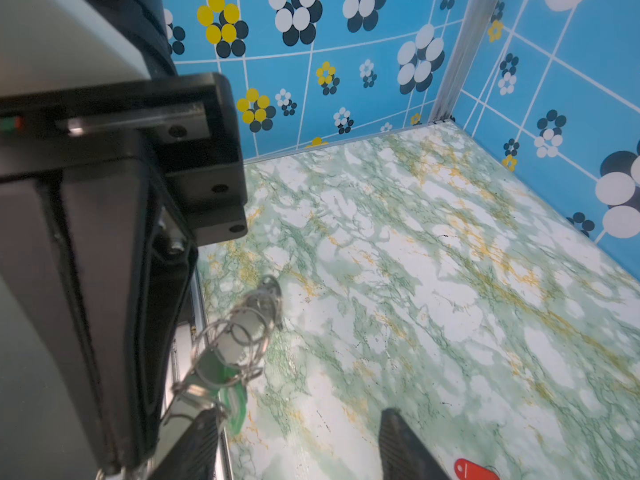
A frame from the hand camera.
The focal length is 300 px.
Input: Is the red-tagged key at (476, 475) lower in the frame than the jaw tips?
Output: yes
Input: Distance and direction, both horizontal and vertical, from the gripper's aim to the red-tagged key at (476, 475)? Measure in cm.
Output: 20.6cm to the right, 28.1cm down
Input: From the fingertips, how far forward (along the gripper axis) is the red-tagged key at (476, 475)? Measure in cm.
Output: 13.5cm
